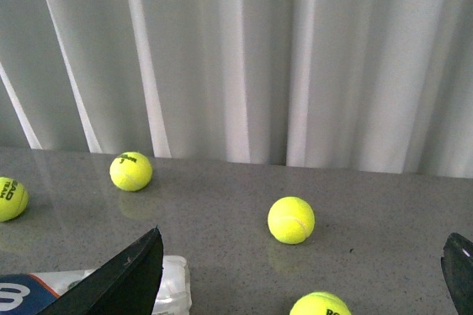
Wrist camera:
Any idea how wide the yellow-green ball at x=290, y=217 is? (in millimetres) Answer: Approximately 64 millimetres.
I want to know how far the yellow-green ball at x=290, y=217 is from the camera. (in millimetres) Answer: Approximately 453 millimetres.
